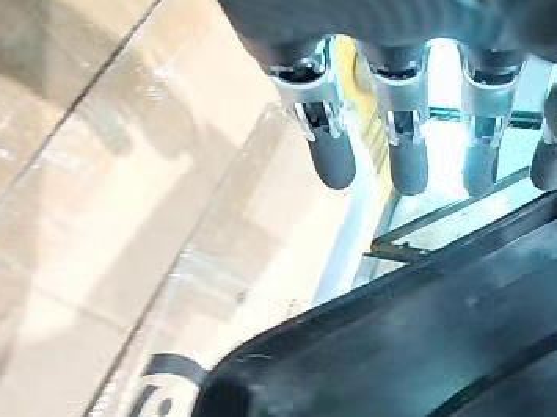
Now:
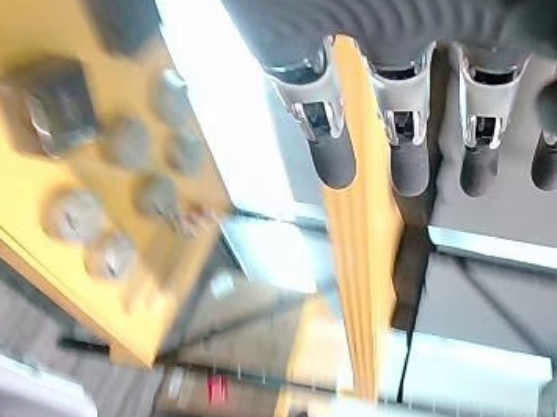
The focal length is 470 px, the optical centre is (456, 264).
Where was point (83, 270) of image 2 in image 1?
hidden
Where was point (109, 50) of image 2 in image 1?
out of view
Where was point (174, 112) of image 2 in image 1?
out of view
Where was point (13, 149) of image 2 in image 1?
out of view
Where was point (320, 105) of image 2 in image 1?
on the gripper
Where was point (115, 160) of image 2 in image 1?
out of view
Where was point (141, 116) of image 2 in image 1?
out of view
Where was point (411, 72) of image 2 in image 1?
on the gripper
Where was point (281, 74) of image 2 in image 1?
on the gripper
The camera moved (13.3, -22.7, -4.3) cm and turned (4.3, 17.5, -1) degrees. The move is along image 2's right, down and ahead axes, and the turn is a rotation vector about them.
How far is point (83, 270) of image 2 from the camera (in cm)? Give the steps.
In image 1: hidden, so can't triangulate
Estimated depth: about 74.4 cm
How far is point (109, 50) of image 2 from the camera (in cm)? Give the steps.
In image 1: out of view, so can't triangulate
Estimated depth: about 68.7 cm
